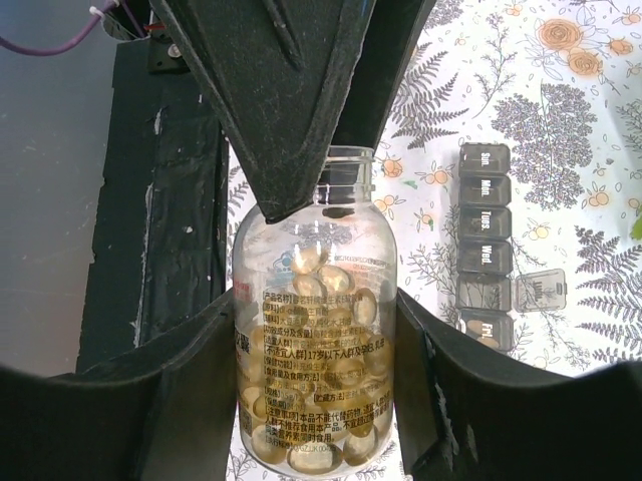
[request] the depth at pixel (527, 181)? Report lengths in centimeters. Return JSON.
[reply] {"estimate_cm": 33.8}
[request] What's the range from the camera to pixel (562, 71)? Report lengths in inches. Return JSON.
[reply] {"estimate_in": 14.6}
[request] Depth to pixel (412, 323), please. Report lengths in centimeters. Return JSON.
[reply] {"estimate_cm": 10.6}
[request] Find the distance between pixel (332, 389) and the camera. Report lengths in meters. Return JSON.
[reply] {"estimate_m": 0.104}
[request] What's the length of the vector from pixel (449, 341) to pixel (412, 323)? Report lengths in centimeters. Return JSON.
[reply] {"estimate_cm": 1.6}
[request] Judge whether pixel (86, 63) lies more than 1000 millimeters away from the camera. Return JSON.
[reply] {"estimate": false}
